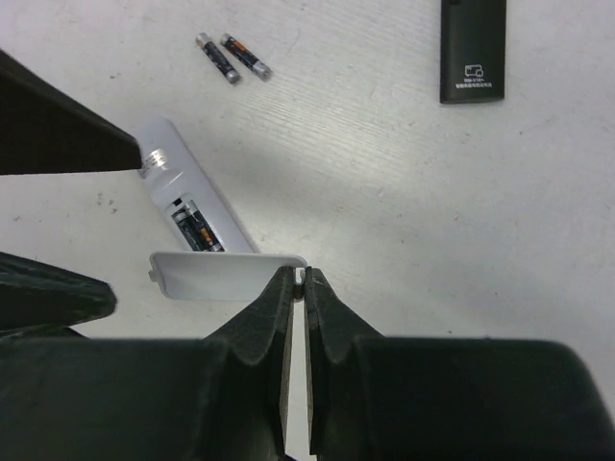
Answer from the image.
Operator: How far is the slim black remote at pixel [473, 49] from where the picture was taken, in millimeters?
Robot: 237 millimeters, roughly.
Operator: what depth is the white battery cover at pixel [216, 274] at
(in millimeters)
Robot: The white battery cover at pixel [216, 274] sits about 147 millimeters away.
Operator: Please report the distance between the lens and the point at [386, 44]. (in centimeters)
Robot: Around 26.0 centimeters.
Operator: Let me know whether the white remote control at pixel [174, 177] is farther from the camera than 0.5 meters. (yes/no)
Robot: No
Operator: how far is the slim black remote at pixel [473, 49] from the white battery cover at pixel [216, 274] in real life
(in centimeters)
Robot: ~21.2 centimeters
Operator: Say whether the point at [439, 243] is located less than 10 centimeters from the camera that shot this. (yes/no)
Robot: No
